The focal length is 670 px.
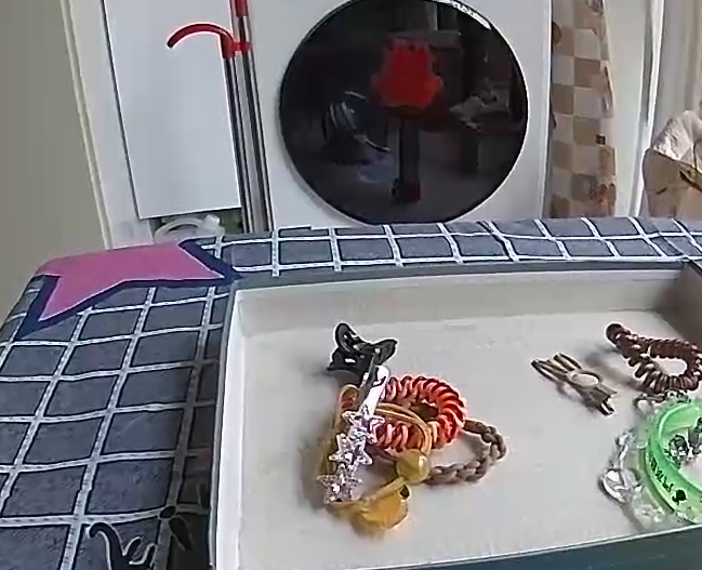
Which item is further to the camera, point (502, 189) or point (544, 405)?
point (502, 189)

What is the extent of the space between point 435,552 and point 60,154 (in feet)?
3.02

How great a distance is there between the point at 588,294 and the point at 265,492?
23.9 centimetres

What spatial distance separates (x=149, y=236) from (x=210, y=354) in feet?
3.45

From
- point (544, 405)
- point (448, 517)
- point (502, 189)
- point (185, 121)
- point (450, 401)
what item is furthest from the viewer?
point (502, 189)

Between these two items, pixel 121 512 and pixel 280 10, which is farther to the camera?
pixel 280 10

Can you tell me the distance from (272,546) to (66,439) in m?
0.13

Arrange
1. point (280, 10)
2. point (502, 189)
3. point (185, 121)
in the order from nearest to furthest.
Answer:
point (280, 10), point (185, 121), point (502, 189)

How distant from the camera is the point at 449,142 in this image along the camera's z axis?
1.32 m

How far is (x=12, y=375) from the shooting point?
0.36m

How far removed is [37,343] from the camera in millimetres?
390

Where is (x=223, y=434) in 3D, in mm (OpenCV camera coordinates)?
(-50, 58, 255)

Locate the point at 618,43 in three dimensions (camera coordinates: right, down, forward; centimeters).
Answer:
(62.1, -58.2, 140.4)

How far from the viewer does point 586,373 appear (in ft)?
1.07

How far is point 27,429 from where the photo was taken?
31.4 cm

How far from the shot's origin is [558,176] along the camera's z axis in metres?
1.45

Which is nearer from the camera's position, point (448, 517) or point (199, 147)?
point (448, 517)

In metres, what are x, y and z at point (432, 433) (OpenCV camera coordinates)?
(0.034, 0.060, 0.271)

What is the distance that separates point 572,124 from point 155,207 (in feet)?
2.99

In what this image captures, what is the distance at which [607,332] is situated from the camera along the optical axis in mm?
345

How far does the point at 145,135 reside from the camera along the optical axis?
1.27m

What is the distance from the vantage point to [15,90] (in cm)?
89.8

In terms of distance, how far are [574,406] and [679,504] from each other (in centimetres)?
8.1
